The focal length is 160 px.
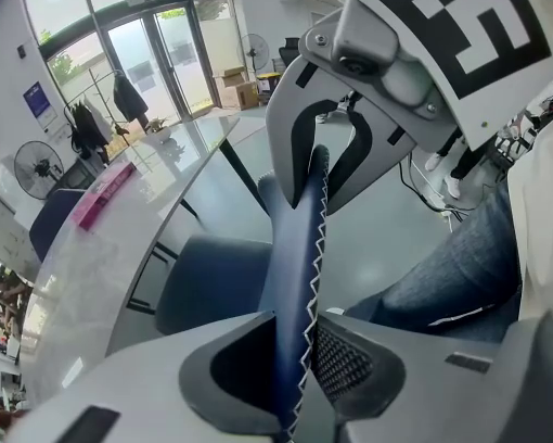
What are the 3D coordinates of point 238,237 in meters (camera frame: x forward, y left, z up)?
(1.114, 0.266, -0.107)

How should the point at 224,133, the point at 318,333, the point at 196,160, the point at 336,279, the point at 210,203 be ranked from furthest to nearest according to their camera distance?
the point at 210,203 → the point at 336,279 → the point at 224,133 → the point at 196,160 → the point at 318,333

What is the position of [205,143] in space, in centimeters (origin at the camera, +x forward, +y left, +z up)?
(42.0, 19.7, 21.6)

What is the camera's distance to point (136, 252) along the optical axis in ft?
0.752

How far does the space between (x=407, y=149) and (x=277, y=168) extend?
0.097 meters

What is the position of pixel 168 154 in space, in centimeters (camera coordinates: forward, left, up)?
(43.6, 32.5, 20.4)

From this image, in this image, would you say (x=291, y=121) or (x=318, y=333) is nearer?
(x=318, y=333)

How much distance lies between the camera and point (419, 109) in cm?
6.6

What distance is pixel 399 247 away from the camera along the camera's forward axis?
0.884 metres

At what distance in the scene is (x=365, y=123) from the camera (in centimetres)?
9.2

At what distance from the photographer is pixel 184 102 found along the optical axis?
9.049 feet

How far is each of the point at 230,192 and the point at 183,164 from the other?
3.476 ft

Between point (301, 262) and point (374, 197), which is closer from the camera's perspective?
point (301, 262)

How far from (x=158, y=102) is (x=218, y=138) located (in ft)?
11.640

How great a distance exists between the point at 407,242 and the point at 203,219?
1499 millimetres

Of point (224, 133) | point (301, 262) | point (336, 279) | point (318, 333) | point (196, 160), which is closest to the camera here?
point (318, 333)

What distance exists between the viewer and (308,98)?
3.51 inches

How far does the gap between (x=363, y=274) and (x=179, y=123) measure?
4.047 metres

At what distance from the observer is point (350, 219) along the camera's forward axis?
3.510ft

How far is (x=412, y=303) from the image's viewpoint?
25.4 cm

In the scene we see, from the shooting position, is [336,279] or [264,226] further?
[264,226]

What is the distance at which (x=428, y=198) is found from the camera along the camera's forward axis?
1049 mm

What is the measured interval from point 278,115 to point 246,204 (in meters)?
1.211
